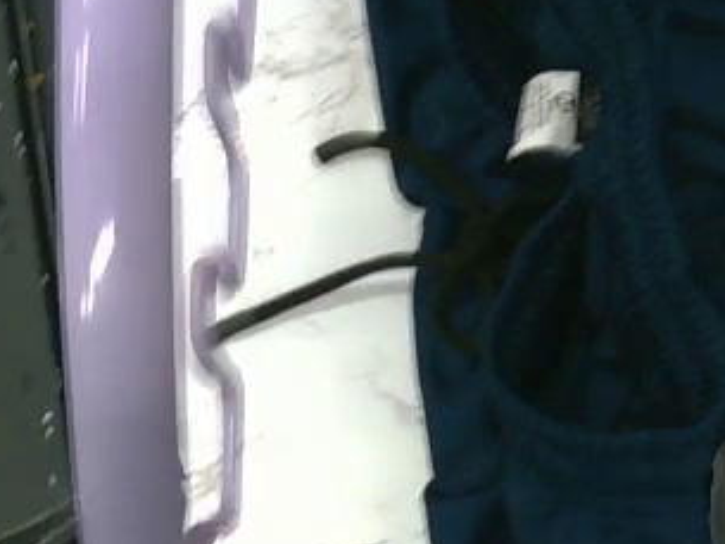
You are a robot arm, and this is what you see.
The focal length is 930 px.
Q: Is the white label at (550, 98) narrow enough to grasp if the fingers open to 2 inches?
A: yes
Q: The camera is staying still. Which way should the dark drawstring move so it's centred from side to side in the photo?
A: left
Q: As seen in the frame, should the white label be carried up or down to reach the dark drawstring?
A: down
Q: Would the white label need to be nudged right or left to be horizontally centred in the image?
A: left
